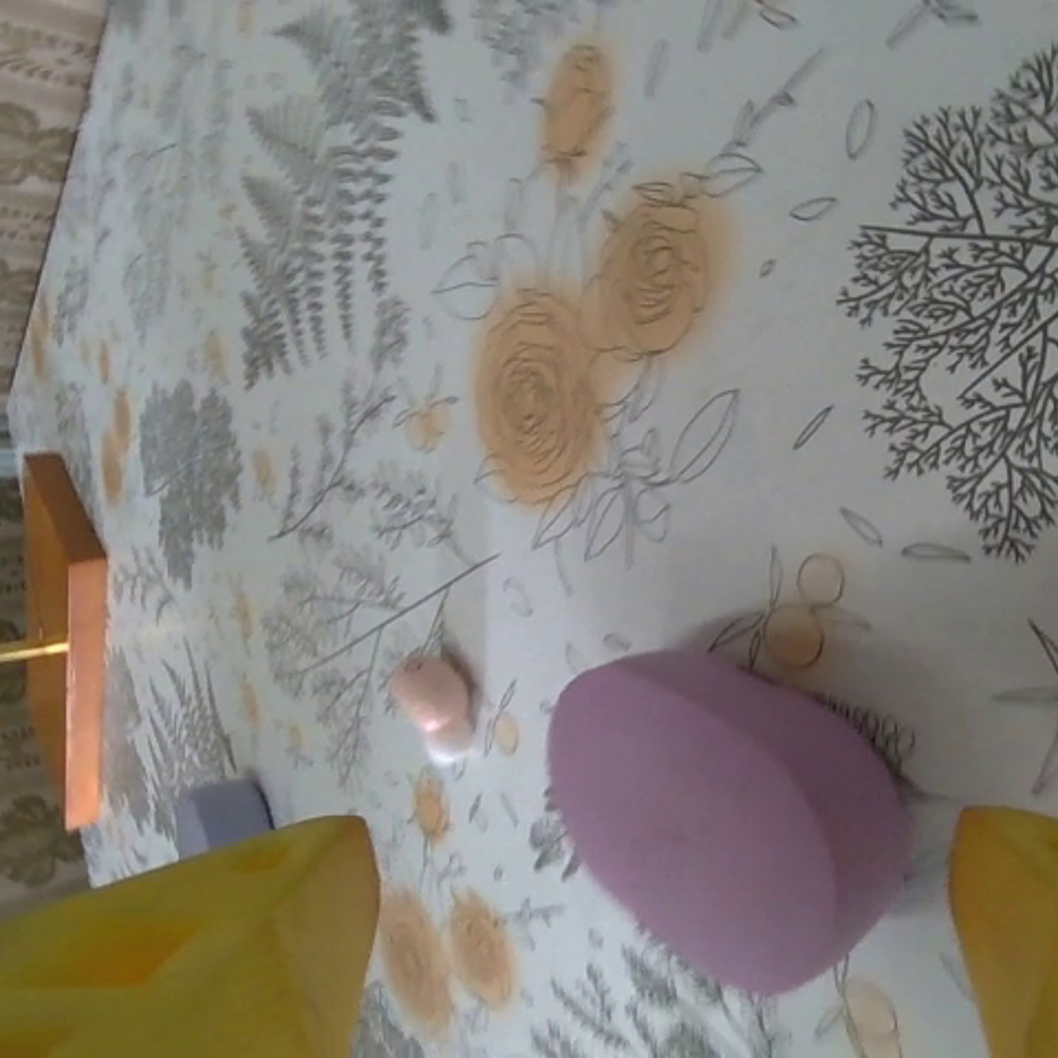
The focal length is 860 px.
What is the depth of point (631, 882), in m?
0.132
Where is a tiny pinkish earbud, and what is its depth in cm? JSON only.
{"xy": [424, 684], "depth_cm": 20.4}
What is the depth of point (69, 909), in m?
0.071
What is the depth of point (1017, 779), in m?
0.114
